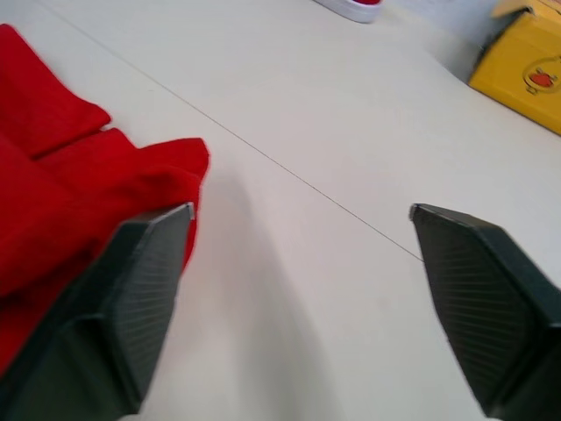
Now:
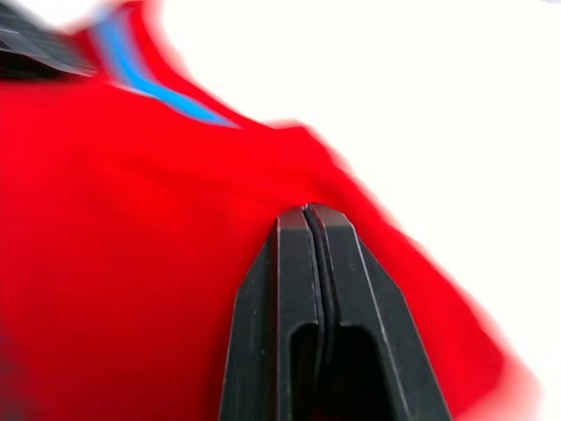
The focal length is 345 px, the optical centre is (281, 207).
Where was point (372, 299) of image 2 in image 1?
on the gripper
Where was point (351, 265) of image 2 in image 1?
on the gripper
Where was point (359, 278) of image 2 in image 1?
on the gripper
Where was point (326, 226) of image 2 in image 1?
moved
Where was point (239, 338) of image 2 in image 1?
on the gripper
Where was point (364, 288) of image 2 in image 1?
on the gripper
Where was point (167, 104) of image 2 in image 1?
out of view
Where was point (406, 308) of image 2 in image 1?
on the gripper
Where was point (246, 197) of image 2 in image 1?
out of view
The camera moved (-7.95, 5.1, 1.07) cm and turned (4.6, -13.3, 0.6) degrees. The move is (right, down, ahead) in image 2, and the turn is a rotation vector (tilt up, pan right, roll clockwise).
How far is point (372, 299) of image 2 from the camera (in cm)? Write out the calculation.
In image 1: it moves with the camera, so can't triangulate
Estimated depth: about 5.9 cm
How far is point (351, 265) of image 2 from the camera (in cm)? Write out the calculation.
In image 1: it moves with the camera, so can't triangulate
Estimated depth: about 6.4 cm
